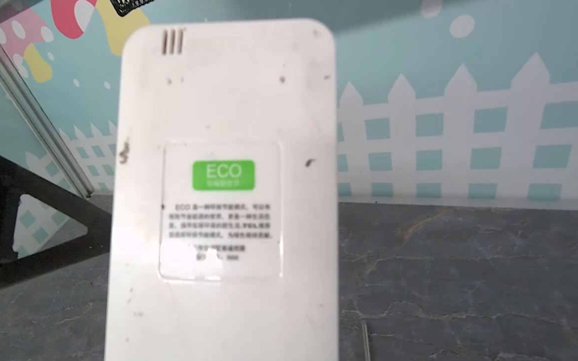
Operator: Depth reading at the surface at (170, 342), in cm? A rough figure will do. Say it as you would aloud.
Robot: Seven centimetres
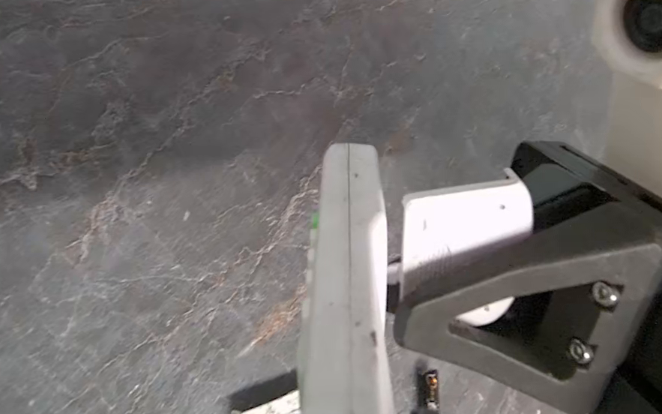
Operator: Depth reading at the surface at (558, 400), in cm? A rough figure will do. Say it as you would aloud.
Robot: Seventeen centimetres
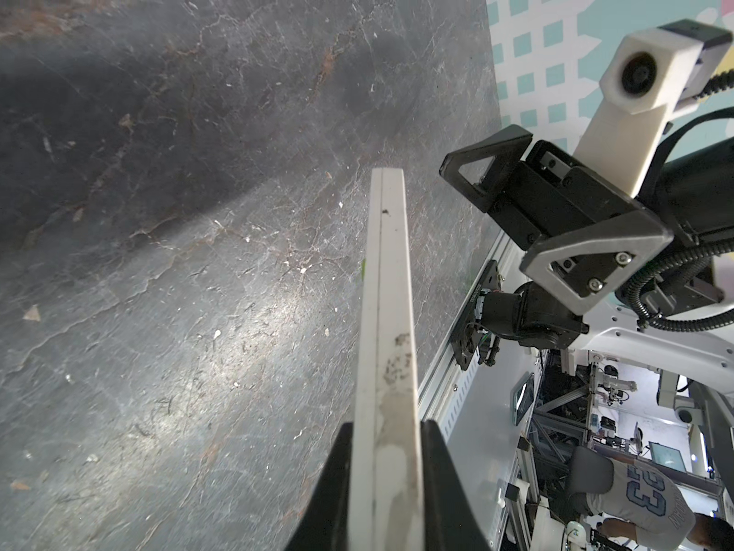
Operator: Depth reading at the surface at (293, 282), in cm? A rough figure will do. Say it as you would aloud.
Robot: Twenty-three centimetres
